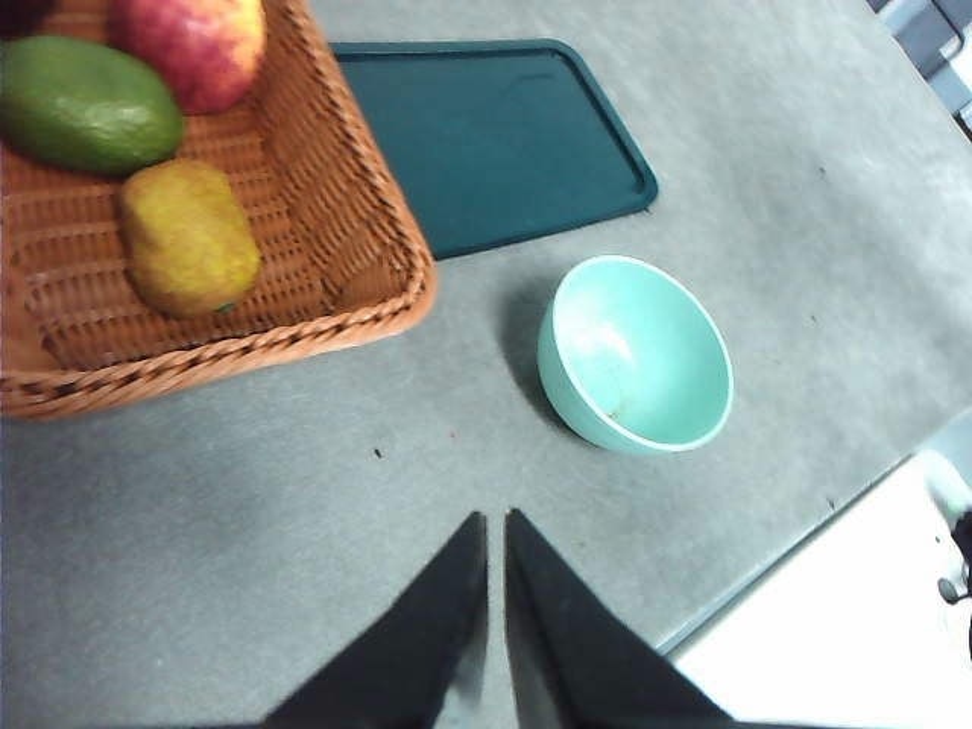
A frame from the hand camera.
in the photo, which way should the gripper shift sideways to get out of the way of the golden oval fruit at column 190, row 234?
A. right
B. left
A
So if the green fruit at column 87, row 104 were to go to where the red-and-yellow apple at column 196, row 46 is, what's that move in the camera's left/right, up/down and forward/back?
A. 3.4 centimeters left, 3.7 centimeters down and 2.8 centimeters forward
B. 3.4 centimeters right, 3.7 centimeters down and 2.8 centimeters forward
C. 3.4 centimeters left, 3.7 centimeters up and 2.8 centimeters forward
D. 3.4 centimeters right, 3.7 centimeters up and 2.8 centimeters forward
D
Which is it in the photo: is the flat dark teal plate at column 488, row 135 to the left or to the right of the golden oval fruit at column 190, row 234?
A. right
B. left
A
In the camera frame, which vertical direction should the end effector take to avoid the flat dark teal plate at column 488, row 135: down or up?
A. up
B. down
B
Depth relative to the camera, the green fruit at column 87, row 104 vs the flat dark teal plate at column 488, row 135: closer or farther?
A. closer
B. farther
A
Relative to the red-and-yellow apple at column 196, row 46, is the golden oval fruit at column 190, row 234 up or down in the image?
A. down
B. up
A
